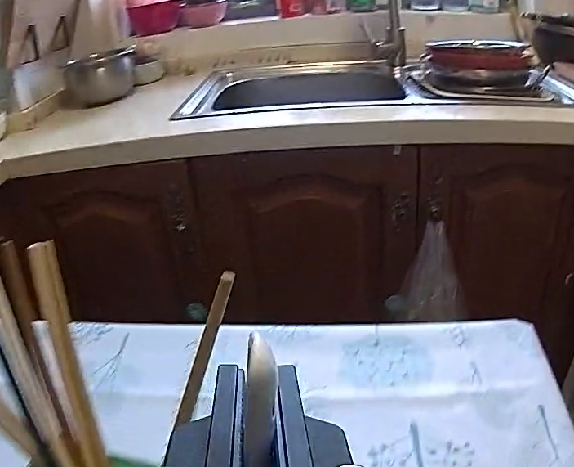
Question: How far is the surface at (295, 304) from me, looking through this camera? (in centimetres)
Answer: 89.2

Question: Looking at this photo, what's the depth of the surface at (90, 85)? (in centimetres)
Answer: 99.7

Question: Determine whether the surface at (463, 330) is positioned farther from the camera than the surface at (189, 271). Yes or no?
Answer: no

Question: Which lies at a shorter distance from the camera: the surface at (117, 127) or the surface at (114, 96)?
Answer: surface at (117, 127)

